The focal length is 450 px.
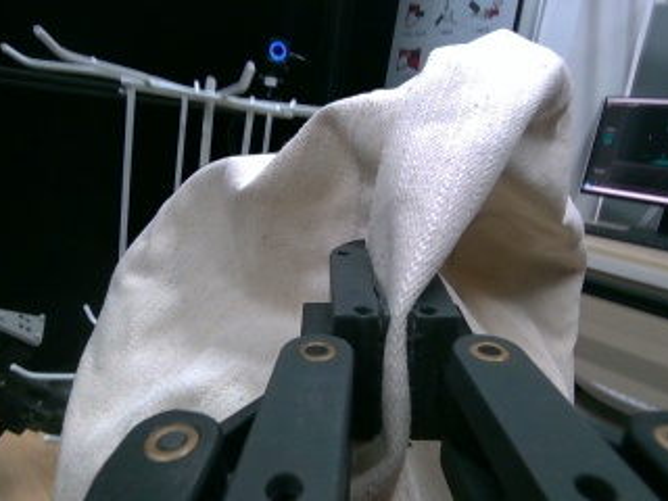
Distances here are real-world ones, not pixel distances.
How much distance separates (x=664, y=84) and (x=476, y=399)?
234.4cm

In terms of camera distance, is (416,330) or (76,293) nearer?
(416,330)

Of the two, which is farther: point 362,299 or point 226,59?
point 226,59

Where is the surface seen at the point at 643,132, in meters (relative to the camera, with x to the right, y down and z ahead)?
(1.136, -0.432, 1.646)

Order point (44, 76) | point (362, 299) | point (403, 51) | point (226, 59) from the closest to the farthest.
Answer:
point (362, 299) → point (44, 76) → point (226, 59) → point (403, 51)

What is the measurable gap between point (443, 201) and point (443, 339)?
27mm

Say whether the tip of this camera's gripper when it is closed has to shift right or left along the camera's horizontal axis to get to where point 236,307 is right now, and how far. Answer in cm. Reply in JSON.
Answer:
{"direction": "left", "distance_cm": 4.4}

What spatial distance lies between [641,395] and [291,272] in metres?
1.67

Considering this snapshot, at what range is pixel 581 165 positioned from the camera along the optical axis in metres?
1.78

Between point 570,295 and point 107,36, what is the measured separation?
49.08 inches

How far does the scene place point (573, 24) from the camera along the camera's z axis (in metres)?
1.57

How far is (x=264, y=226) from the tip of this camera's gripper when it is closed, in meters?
0.06

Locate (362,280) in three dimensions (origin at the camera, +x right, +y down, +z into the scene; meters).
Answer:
(0.006, 0.006, 0.095)

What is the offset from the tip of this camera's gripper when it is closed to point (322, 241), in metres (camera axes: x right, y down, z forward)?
(-0.013, -0.012, 0.045)

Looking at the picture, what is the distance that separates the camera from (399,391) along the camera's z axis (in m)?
0.08

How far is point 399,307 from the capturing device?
0.281 ft

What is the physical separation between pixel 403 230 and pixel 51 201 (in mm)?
1199

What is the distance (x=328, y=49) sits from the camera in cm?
151.2

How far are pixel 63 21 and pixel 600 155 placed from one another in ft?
5.91

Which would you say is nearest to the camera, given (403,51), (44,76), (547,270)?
(547,270)

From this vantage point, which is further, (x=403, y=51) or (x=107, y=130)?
(x=403, y=51)

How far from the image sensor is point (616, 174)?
5.638 ft

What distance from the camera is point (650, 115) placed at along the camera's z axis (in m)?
1.63

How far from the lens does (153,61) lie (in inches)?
46.38

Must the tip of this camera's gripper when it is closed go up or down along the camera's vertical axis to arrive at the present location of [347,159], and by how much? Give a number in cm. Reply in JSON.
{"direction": "up", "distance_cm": 3.8}

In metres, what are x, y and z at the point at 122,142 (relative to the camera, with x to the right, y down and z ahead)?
(-0.535, -0.271, 1.141)

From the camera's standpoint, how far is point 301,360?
71 mm
